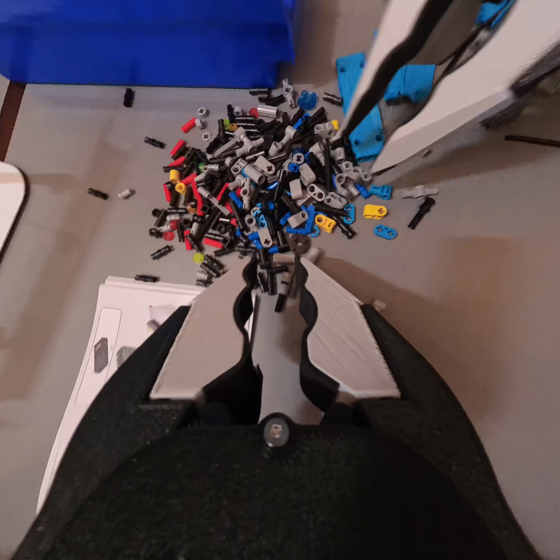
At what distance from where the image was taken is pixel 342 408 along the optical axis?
0.195ft

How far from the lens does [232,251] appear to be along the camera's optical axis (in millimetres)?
183

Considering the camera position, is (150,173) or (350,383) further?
(150,173)

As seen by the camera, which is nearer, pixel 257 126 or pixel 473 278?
pixel 473 278

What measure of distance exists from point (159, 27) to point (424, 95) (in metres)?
0.194

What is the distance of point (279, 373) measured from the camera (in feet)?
0.557

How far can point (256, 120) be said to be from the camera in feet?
0.634

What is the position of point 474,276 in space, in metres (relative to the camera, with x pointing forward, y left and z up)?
(0.164, -0.135, 0.002)

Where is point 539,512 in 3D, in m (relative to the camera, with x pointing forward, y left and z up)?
(0.142, -0.157, -0.141)

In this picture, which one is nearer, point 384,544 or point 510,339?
point 384,544

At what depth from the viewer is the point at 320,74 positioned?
197 mm

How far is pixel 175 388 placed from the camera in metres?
0.064

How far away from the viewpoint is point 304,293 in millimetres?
106

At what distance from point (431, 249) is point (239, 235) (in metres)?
0.142

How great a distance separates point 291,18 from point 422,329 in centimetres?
22.1

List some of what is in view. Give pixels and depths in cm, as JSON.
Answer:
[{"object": "blue bin", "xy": [145, 39], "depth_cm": 16.9}, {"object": "white instruction booklet", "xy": [129, 303], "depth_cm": 18.6}]

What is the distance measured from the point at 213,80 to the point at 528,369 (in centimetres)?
31.7

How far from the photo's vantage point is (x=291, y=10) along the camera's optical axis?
0.149 meters
